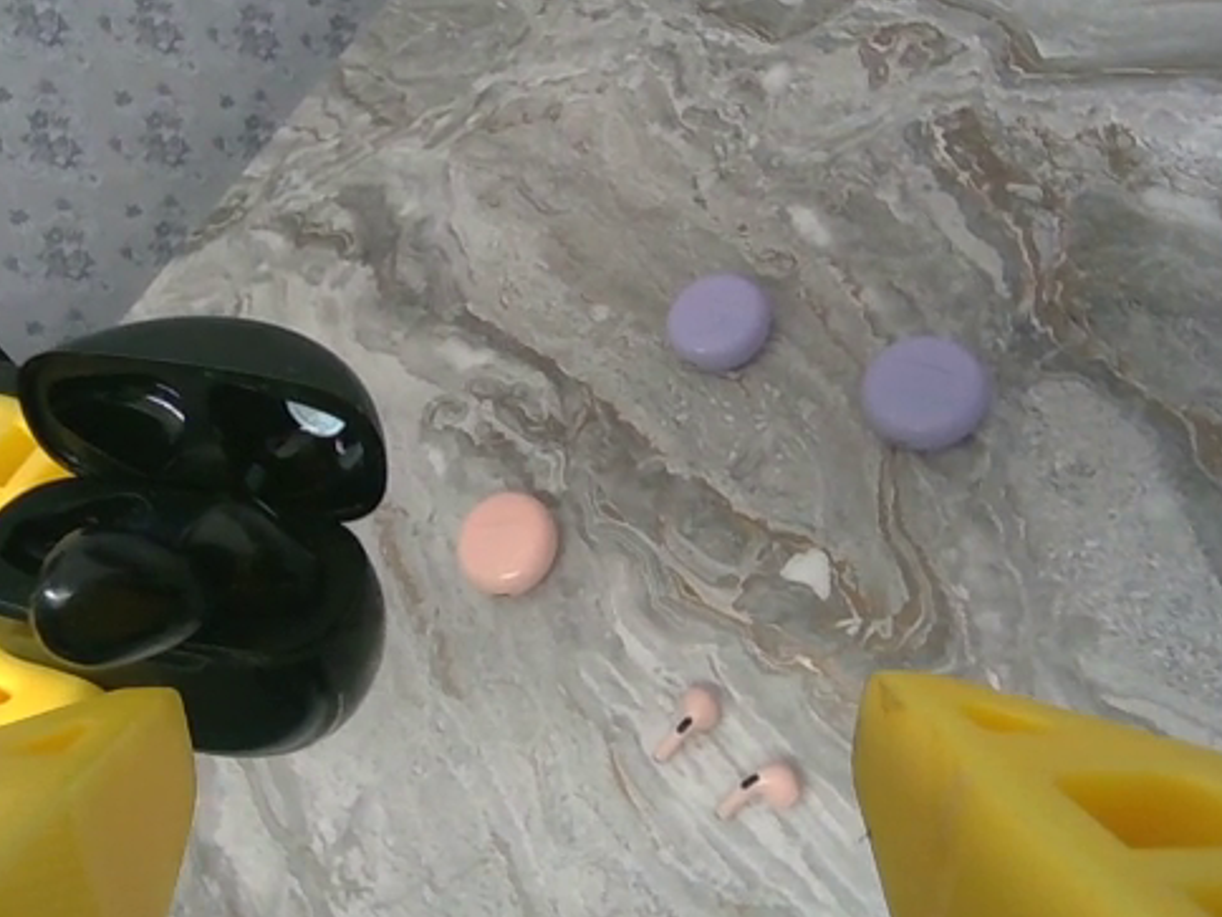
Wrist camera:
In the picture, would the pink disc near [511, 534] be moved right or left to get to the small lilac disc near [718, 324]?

right

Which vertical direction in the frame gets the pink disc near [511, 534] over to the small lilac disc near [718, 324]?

up

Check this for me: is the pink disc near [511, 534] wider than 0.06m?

no

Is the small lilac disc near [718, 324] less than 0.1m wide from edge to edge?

yes

